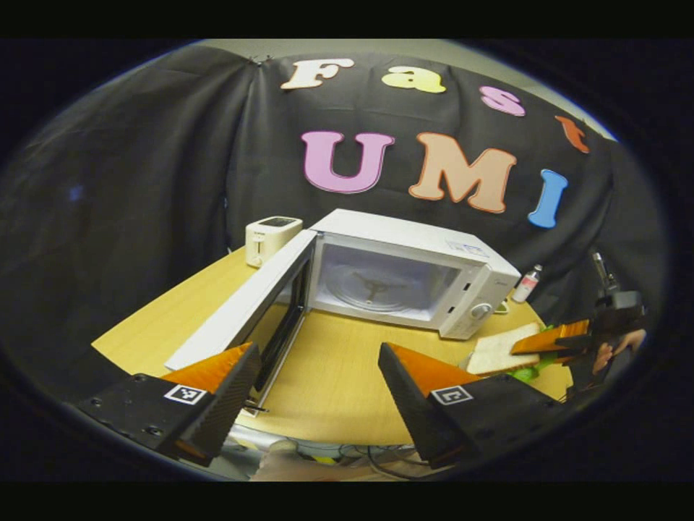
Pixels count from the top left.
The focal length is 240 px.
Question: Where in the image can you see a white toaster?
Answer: (270, 239)

